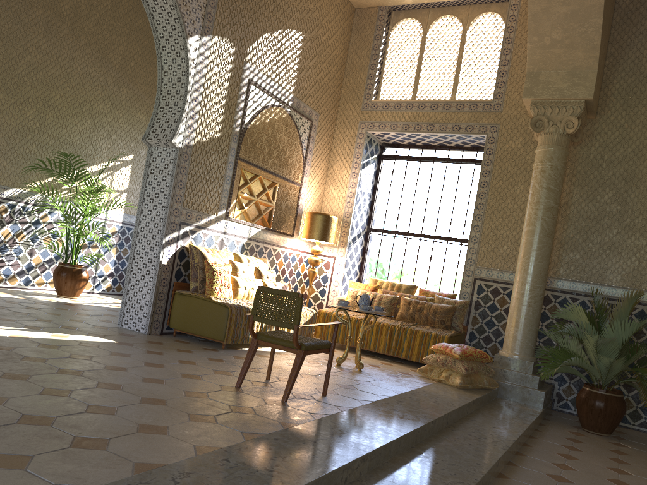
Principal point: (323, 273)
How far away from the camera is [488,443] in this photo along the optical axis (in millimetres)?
6636

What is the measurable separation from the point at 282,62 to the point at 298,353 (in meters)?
7.20

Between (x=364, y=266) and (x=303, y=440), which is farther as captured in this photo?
(x=364, y=266)

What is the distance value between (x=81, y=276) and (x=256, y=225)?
424 cm

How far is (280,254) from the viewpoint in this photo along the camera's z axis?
485 inches

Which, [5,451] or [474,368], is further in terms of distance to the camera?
[474,368]

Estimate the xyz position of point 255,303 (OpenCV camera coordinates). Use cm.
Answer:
(-79, 34, 648)

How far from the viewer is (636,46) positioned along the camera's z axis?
10.7 metres

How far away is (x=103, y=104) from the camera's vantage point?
1371cm

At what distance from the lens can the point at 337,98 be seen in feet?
44.1

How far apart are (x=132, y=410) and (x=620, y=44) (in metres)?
11.0

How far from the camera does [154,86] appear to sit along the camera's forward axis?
49.2 ft

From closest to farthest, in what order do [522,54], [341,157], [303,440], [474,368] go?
[303,440] < [474,368] < [522,54] < [341,157]

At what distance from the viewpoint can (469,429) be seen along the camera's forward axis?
7.19m

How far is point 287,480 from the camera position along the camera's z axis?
3.88 m

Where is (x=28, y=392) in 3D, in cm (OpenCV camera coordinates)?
(-258, 104, 488)

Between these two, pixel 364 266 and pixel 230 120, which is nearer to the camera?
pixel 230 120

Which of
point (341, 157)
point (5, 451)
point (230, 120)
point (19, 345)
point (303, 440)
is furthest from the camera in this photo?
point (341, 157)

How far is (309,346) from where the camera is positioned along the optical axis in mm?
6393

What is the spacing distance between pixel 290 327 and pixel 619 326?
5789 mm

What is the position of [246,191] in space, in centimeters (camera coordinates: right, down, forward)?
(-157, -169, 1141)

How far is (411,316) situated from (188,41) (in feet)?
21.5

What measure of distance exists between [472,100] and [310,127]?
3.57m
